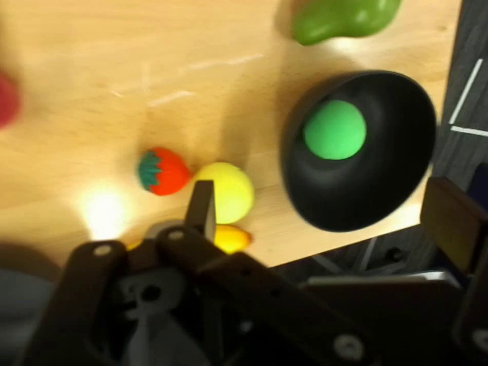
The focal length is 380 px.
**Question:** Which side edge of the frame is the green ball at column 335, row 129 farthest from: left or right?
**Answer:** Left

**Question:** To move the green avocado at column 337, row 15 closer to the middle of the picture, which way would it have to go, left or right?
**Answer:** Left

